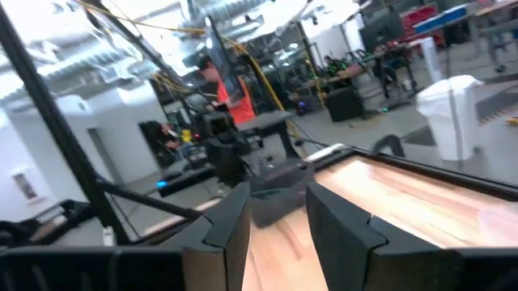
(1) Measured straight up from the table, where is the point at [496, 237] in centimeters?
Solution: 0.0
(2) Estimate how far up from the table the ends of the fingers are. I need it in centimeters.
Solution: 25.2
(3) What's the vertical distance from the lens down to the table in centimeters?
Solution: 29.4
